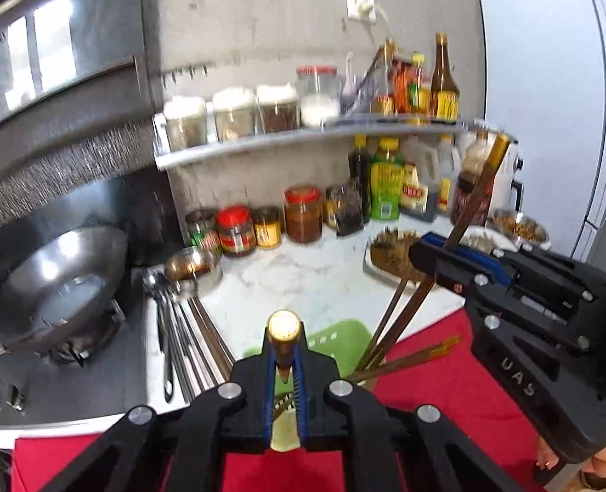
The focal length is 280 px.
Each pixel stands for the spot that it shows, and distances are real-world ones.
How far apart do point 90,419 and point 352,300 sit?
526mm

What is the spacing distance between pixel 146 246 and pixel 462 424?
0.747 m

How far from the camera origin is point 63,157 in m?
0.436

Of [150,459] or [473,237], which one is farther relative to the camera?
[473,237]

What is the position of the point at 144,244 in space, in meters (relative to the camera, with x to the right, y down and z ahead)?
(-0.389, -0.010, 0.621)

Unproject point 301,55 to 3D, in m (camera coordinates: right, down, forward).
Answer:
(0.005, -0.448, 0.557)

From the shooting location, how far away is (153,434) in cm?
5.4

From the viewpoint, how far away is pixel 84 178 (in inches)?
18.98

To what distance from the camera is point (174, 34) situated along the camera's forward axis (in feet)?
1.394

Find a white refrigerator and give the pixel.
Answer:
[548,110]

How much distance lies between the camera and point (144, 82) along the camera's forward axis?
1.377ft

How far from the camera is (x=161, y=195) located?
0.587m

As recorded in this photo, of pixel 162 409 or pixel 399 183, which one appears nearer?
pixel 162 409

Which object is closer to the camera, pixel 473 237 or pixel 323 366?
pixel 323 366

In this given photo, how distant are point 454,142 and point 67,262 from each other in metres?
1.100

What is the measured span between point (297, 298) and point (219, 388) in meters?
0.481

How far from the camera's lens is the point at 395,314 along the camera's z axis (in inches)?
19.61

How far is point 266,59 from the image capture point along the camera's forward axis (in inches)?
21.02

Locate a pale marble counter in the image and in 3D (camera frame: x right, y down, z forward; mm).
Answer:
(309,279), at (14, 72, 599)
